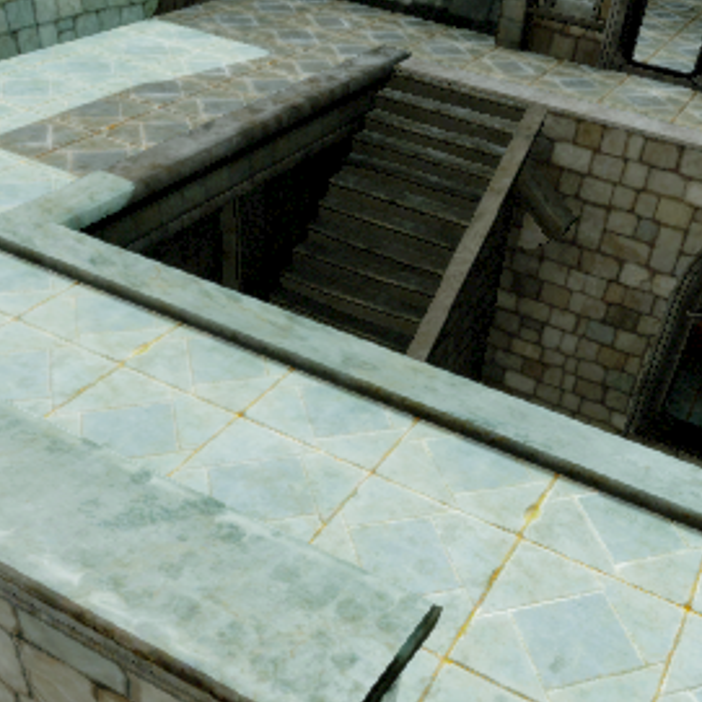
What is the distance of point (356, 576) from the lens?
2610 millimetres

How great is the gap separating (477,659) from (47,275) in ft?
16.2

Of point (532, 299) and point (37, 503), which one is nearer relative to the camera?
point (37, 503)

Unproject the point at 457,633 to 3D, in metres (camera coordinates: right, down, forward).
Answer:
(0.59, 1.57, 4.40)

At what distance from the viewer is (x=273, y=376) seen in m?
6.27

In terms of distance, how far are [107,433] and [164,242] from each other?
4.53 meters

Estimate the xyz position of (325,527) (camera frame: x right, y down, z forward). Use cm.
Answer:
(-15, 110, 503)

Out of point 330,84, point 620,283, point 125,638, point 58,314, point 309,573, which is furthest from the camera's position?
point 620,283

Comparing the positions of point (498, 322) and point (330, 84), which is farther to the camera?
point (498, 322)

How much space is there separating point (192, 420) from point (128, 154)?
4633mm

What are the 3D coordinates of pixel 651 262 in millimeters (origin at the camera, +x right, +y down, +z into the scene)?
(4329, -1204, 11863)

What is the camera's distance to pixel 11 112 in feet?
33.4

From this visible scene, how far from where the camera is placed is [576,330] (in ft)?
42.6

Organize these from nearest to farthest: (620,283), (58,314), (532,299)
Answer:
(58,314)
(620,283)
(532,299)

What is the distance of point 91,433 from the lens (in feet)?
18.5

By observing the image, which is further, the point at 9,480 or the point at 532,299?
the point at 532,299

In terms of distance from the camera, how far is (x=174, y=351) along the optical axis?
647 cm

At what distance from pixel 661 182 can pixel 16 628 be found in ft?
34.8

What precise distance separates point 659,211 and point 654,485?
710 centimetres

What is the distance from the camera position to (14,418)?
316cm

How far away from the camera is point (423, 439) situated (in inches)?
227

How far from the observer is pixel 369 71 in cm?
1209

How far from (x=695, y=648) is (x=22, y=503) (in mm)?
3622
